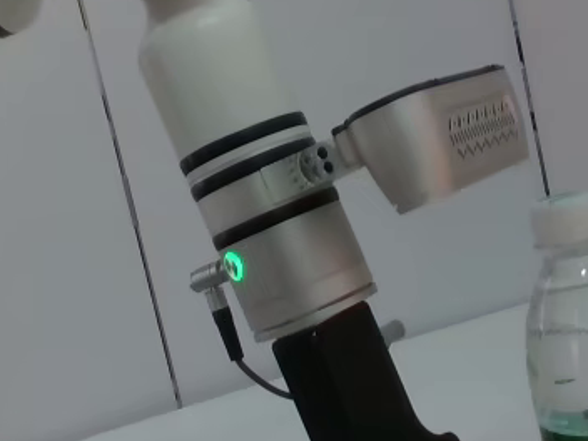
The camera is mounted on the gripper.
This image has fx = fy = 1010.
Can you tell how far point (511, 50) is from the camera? 97.3 centimetres
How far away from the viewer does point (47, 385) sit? 88.2 centimetres
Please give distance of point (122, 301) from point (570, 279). 54.5 centimetres
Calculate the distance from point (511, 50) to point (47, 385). 53.0 centimetres
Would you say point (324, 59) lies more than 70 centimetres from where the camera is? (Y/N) Y
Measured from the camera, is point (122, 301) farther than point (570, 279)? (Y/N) Y
